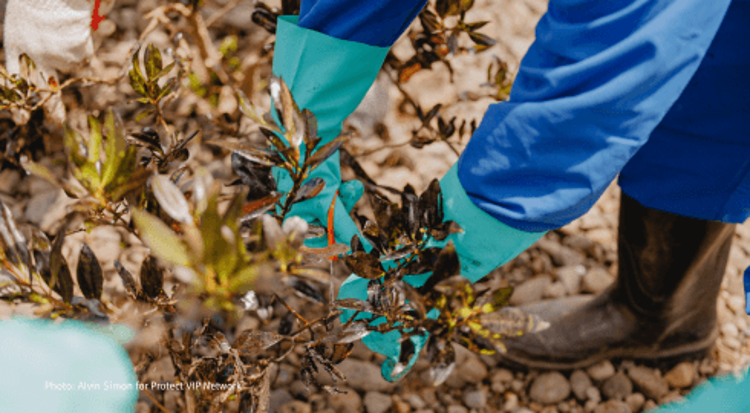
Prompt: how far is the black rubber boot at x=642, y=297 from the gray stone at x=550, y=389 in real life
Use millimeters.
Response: 176 millimeters.

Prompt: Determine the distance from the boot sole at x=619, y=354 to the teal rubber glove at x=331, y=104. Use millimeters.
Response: 561 millimeters.

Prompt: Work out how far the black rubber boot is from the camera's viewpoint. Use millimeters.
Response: 893 millimeters.

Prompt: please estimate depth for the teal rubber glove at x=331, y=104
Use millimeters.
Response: 685 millimeters.

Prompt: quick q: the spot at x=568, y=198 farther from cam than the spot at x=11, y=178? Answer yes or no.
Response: No.

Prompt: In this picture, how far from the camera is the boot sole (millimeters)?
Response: 936 millimeters.

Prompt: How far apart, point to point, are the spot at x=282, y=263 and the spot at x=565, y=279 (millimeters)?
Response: 647 millimeters.

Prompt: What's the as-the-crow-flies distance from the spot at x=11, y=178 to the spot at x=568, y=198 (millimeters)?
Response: 756 millimeters.

